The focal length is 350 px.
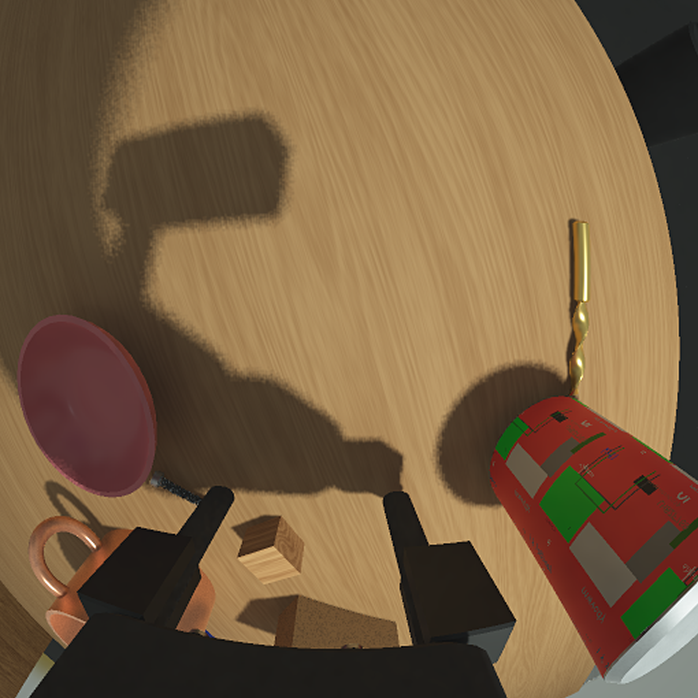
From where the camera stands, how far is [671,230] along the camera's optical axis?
2.904 ft

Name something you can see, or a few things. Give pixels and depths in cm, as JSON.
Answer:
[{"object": "bowl", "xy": [86, 405], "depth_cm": 14.5}, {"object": "can", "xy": [612, 533], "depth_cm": 7.0}, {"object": "block", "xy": [271, 550], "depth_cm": 14.1}, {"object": "bolt", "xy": [174, 487], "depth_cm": 15.3}]

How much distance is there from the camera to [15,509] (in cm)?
17.0

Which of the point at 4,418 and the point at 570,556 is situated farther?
the point at 4,418

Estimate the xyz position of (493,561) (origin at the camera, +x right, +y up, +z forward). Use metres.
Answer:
(0.092, -0.134, 0.176)

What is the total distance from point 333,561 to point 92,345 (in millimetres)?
173

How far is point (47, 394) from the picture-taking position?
0.133 meters

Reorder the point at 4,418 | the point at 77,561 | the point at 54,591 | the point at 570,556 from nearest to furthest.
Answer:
1. the point at 570,556
2. the point at 54,591
3. the point at 4,418
4. the point at 77,561

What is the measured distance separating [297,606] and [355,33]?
1.015 feet

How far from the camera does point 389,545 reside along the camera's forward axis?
170 millimetres

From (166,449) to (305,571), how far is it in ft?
0.350

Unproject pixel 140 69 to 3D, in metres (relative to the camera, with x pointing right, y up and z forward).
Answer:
(-0.104, 0.142, 0.111)

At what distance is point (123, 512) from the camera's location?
16.5 centimetres

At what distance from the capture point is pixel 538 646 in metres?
0.214

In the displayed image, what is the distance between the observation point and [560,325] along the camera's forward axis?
0.472 feet

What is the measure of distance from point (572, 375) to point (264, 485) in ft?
0.531

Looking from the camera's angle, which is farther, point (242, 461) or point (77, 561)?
point (77, 561)

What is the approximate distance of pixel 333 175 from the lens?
0.129 metres
